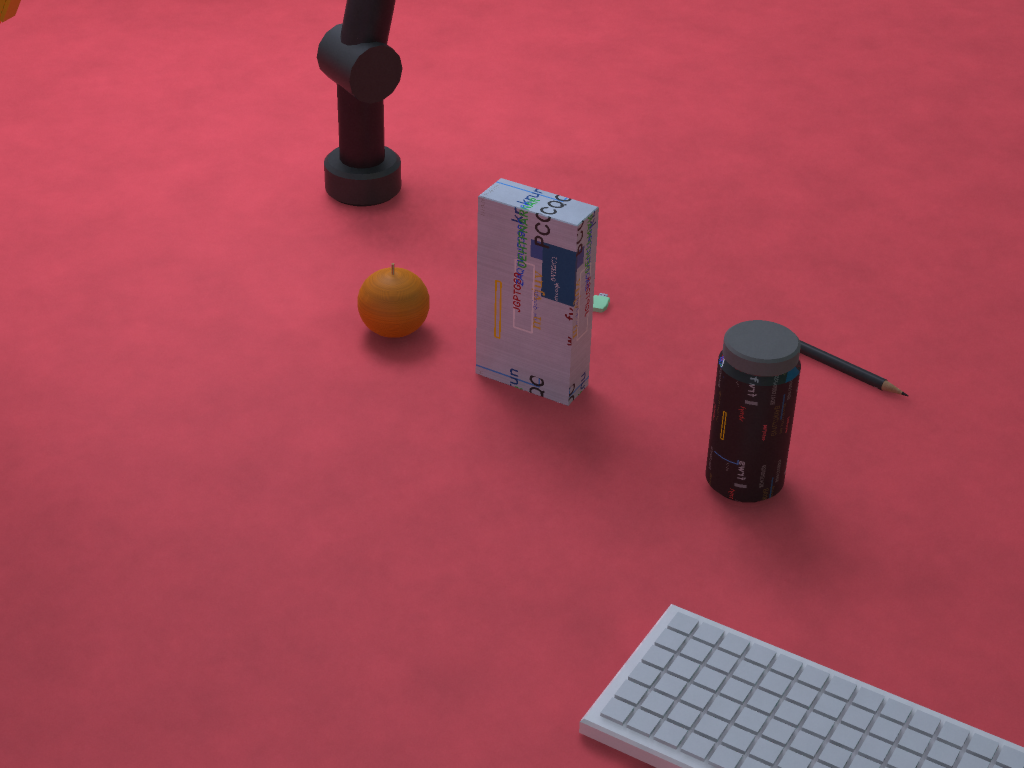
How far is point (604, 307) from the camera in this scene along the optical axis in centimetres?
149.6

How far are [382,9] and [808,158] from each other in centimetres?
47.9

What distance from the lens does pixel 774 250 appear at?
62.73 inches

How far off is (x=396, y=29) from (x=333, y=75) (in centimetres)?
42.4

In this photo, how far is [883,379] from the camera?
4.612 feet

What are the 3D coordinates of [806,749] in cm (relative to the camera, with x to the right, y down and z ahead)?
(18.4, 22.8, 106.0)

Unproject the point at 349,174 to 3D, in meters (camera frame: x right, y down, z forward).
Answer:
(-0.155, -0.200, 1.625)

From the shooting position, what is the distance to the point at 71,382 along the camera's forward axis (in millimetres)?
1393

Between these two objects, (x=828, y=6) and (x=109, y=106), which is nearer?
(x=109, y=106)

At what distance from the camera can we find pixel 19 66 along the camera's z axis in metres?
1.884

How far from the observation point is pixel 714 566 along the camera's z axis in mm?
1225

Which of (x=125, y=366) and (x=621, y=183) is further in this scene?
(x=621, y=183)

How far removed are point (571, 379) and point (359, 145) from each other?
0.387 m

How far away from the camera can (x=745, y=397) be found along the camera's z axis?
1.225m

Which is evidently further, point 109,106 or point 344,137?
point 109,106

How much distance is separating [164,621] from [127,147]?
0.713 m

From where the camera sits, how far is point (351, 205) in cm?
164.5

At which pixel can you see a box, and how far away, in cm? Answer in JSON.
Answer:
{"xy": [535, 289], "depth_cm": 133.7}

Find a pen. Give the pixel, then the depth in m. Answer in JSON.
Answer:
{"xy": [848, 368], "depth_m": 1.421}
